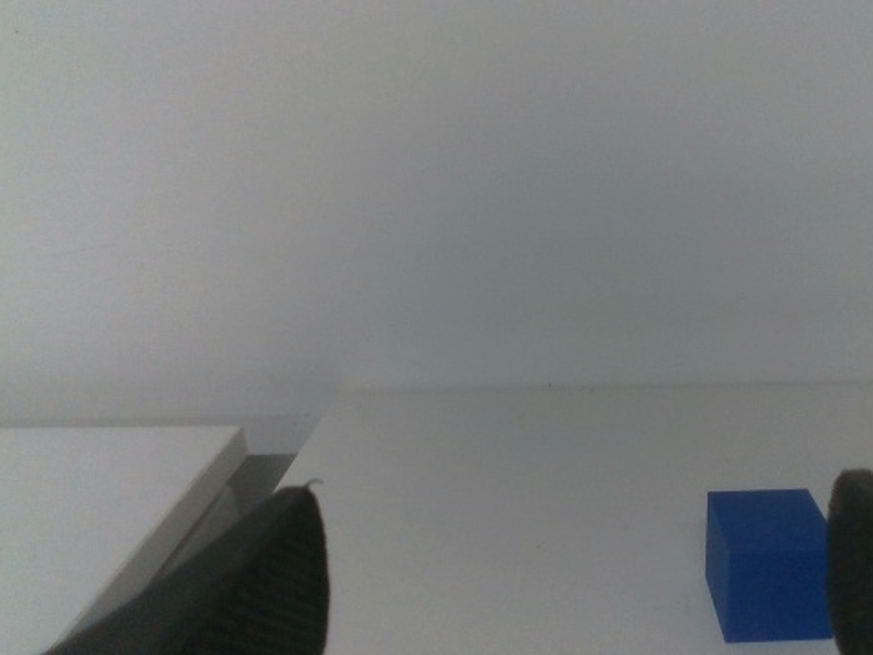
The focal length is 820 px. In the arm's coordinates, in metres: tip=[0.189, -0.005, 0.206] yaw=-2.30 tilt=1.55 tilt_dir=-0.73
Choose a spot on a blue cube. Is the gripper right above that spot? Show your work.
Blue cube: at (764, 524)
Spot straight below the gripper: below the picture
Gap right in the picture ≈ 0.098 m
Gap up in the picture ≈ 0.222 m
Picture right, in the arm's axes = (cos(yaw), sin(yaw)) = (cos(-2.30), sin(-2.30)) = (-0.666, -0.746)
Picture up, in the arm's axes = (-sin(yaw), cos(yaw)) = (0.746, -0.666)
Move = gap right × picture right + gap up × picture up = 0.098 × (-0.666, -0.746) + 0.222 × (0.746, -0.666) = (0.100, -0.221) m
New position = tip + move = (0.189, -0.005) + (0.100, -0.221) = (0.289, -0.226) m
Length of the move = √(0.100² + (-0.221)²) = 0.243 m
Lined up (within 0.02 m)? 0.243 ≥ 0.02, so no
